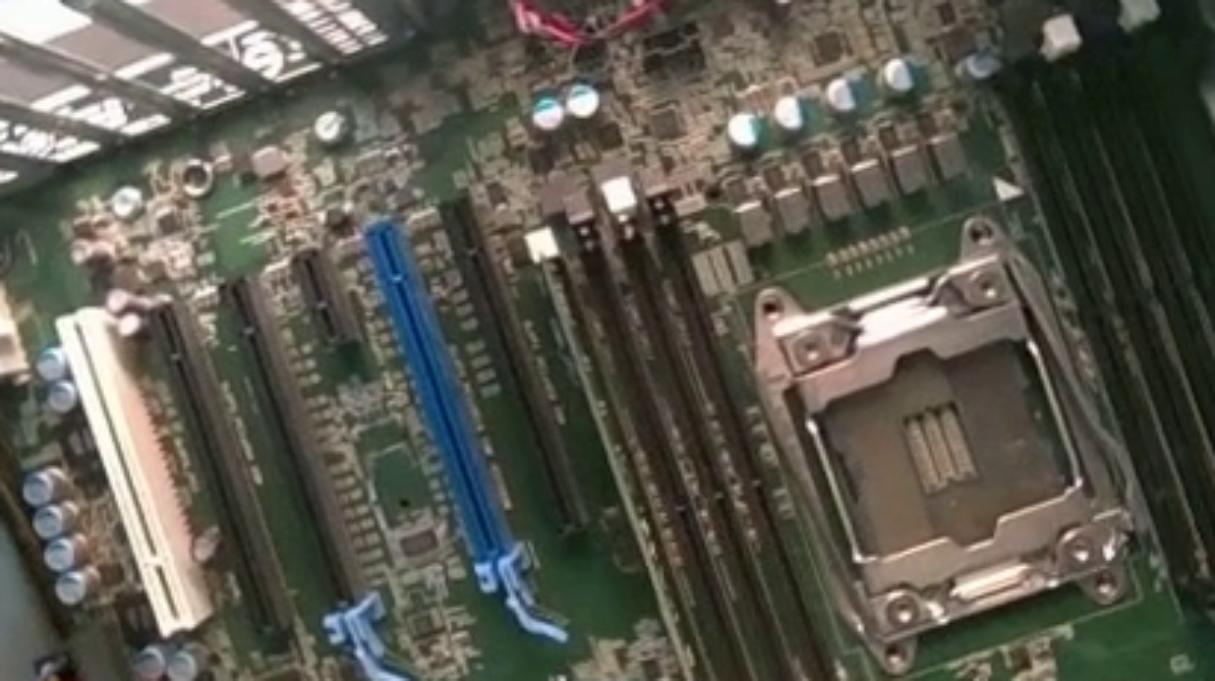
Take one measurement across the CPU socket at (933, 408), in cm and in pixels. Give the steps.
Real size ~ 8.5 cm
Edges: (892, 287), (1001, 605)
Size in the image = sqrt((1001 - 892)**2 + (605 - 287)**2) = 336 px
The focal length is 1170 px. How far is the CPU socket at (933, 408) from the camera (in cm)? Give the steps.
Depth = focal length * real size / size in the image = 1170 * 8.5 / 336 = 29.6 cm
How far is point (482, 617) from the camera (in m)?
0.30
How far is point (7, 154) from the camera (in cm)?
28.2
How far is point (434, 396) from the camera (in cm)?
29.7
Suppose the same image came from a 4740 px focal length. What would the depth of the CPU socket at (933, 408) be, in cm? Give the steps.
Depth = focal length * real size / size in the image = 4740 * 8.5 / 336 = 119.9 cm
